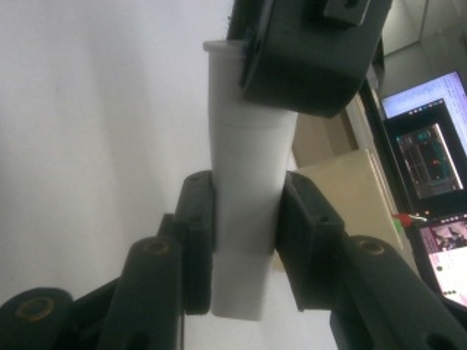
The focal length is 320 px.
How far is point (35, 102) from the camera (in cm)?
14.1
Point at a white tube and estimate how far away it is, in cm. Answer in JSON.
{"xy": [250, 127], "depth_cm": 7.7}
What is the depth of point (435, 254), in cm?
204.9
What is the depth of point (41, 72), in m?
0.148
